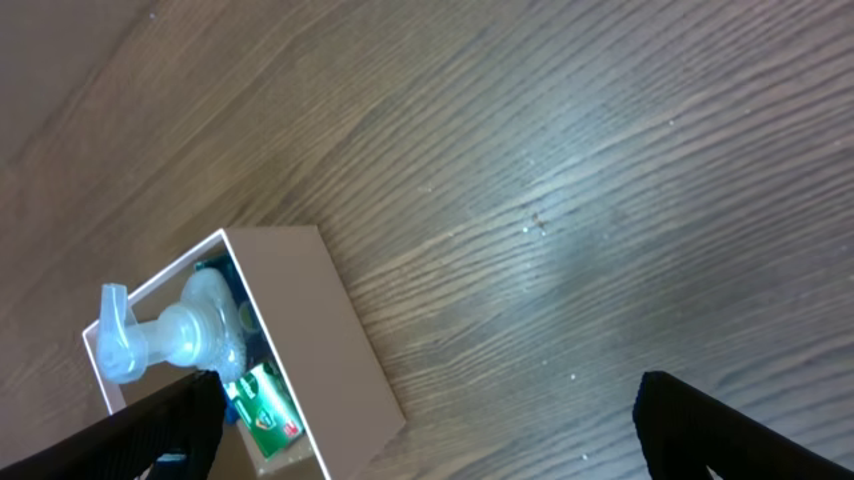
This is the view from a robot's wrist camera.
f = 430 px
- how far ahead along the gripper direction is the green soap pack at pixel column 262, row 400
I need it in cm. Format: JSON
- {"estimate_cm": 21.5}
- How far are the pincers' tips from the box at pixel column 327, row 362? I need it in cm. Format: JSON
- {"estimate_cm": 23.5}
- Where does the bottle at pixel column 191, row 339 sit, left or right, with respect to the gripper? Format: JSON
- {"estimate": "left"}
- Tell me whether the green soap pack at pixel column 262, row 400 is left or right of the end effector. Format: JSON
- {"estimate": "left"}
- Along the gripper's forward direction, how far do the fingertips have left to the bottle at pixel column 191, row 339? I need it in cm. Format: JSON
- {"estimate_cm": 15.3}
